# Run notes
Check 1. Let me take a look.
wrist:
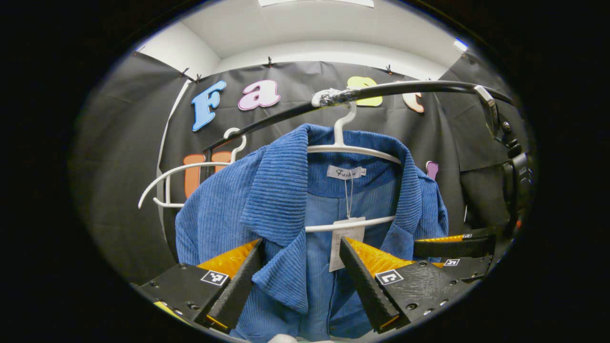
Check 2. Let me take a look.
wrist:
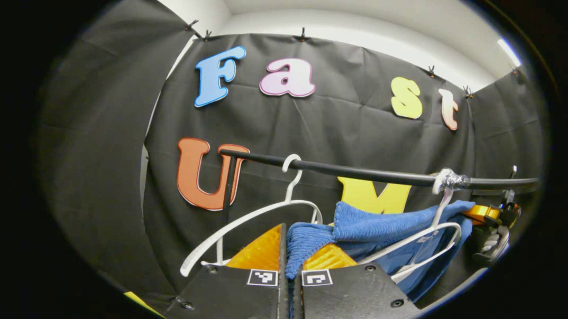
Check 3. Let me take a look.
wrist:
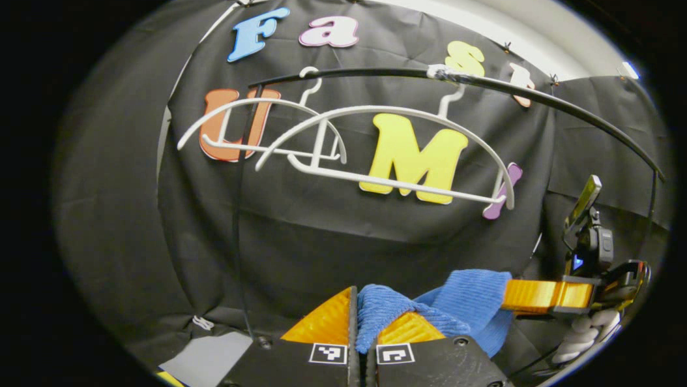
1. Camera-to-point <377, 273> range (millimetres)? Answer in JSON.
{"value_mm": 707}
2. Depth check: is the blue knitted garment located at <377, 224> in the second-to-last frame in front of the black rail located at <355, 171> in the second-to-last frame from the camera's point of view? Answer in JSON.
{"value": true}
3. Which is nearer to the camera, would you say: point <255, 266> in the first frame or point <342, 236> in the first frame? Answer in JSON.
{"value": "point <255, 266> in the first frame"}
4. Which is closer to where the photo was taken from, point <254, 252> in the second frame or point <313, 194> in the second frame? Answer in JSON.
{"value": "point <254, 252> in the second frame"}
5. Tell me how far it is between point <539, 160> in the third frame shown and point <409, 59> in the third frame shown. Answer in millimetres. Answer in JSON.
{"value_mm": 700}
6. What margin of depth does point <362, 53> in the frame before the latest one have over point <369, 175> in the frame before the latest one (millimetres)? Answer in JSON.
{"value_mm": 391}
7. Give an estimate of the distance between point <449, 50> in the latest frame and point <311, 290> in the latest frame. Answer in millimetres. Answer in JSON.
{"value_mm": 1182}
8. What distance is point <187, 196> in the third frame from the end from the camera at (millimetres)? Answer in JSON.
{"value_mm": 571}
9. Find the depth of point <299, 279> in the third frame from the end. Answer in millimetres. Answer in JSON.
{"value_mm": 103}
